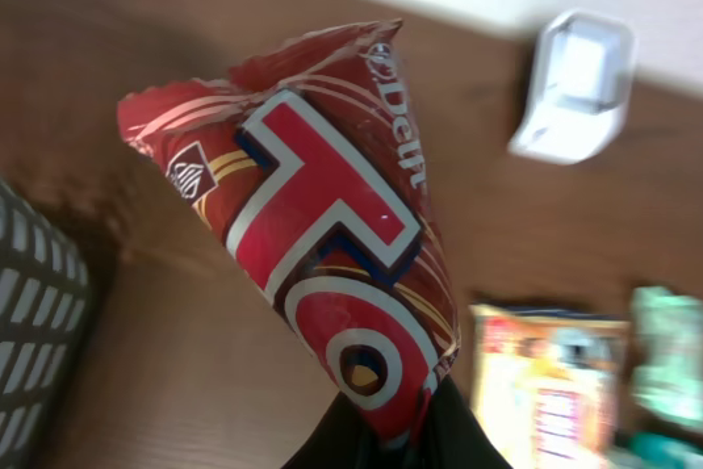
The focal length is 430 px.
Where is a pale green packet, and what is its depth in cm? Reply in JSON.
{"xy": [673, 317], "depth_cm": 40.9}
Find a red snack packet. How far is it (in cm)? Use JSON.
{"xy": [281, 145], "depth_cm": 7.0}
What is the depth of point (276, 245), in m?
0.067
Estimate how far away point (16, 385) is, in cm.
23.3
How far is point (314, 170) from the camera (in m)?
0.070
